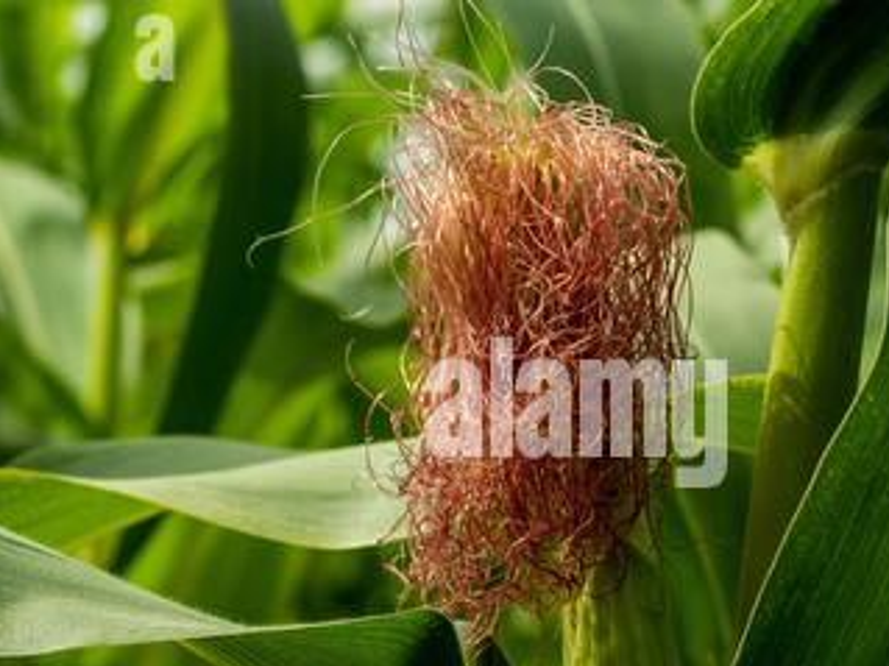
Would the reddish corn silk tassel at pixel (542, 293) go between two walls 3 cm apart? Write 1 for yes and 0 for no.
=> 0
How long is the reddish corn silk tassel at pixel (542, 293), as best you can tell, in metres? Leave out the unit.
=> 0.125
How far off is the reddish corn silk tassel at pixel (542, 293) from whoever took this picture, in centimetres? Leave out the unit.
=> 64.0
